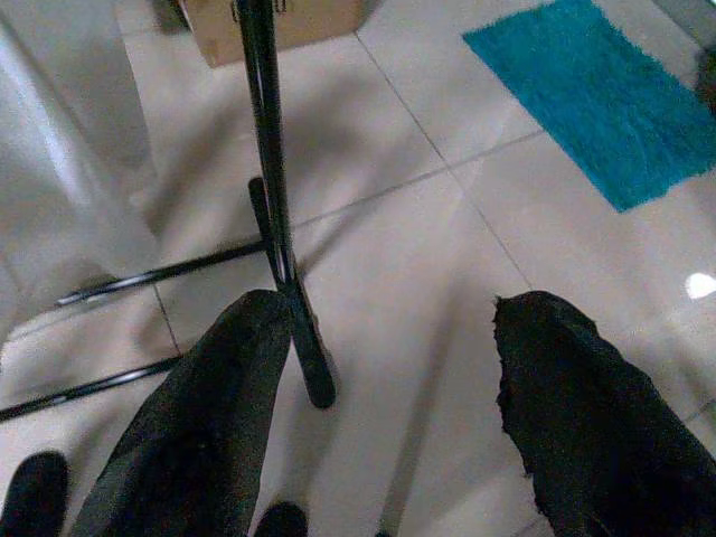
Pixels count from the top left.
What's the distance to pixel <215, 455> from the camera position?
6.0 centimeters.
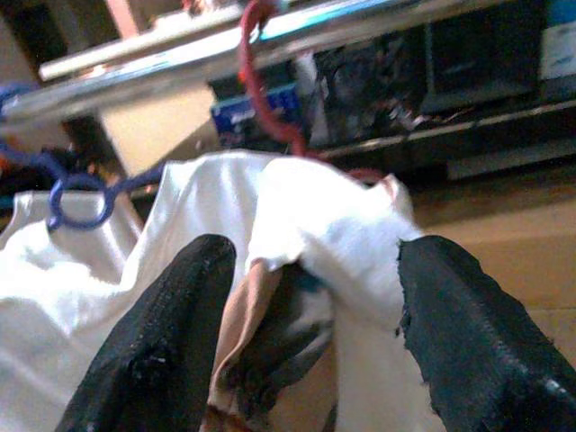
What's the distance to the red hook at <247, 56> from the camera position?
17.3 centimeters.
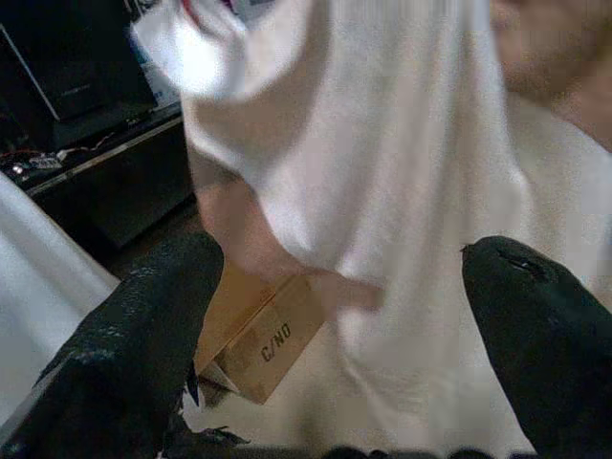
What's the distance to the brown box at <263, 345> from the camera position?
87.7 centimeters.
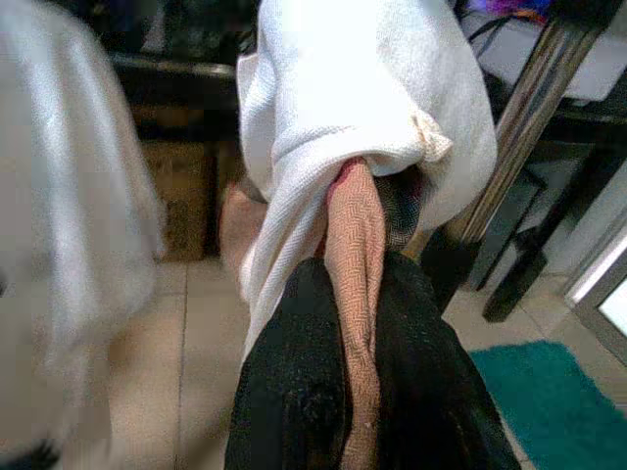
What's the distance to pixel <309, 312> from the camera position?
6.5 centimeters.
